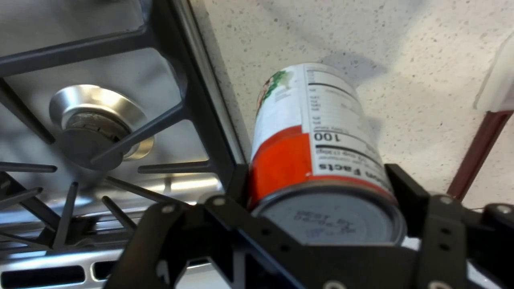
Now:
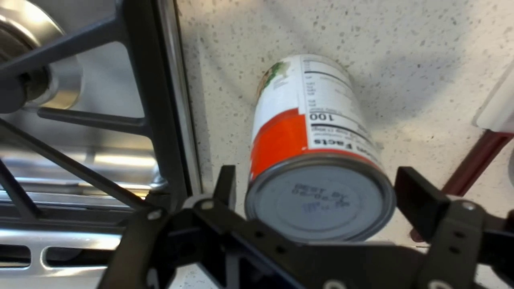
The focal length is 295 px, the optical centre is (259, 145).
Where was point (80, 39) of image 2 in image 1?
[161, 122]
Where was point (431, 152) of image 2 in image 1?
[443, 135]
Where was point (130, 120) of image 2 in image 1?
[199, 163]
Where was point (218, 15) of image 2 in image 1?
[247, 76]
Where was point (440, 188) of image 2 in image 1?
[460, 161]
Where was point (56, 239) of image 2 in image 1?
hidden
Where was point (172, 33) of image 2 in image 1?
[217, 99]
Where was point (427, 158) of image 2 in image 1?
[442, 141]
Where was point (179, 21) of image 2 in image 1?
[219, 86]
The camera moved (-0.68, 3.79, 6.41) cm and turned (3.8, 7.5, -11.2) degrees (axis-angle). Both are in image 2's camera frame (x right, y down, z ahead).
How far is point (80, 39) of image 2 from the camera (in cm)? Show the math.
In image 1: (161, 122)
Lens distortion: small
Without the rotation = (161, 122) rotated by (-3.8, -7.5, 11.2) degrees = (122, 117)
Disparity in y = 117 - 39 = 78 px
Pixels from centre = 117 - 145 = -28 px
Depth = (focal length * move down - pixels from centre * move ahead) / disparity = (295 * 3.79 - (-28) * 6.41) / 78 = (1118.05 - (-179.48)) / 78 = 1297.53 / 78 = 16.6 cm
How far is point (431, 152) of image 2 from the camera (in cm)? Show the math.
In image 1: (443, 135)
Lens distortion: small
Without the rotation = (443, 135) rotated by (-3.8, -7.5, 11.2) degrees = (391, 185)
Disparity in x = 391 - 431 = -40 px
Pixels from centre = 391 - 259 = 132 px
Depth = (focal length * move right - pixels from centre * move ahead) / disparity = (295 * (-0.68) - 132 * 6.41) / (-40) = (-200.6 - 846.12) / (-40) = -1046.72 / (-40) = 26.2 cm
